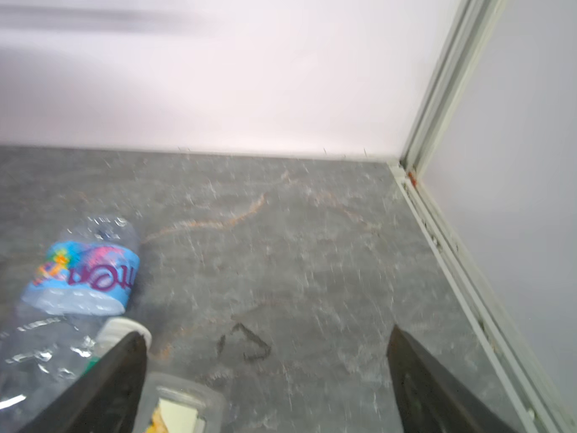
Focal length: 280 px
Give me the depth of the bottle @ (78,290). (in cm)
25.1 cm
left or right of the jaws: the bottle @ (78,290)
Left
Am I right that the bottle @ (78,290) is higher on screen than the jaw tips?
Yes
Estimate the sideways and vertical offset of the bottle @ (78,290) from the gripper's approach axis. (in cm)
Left 16.6 cm, down 10.0 cm
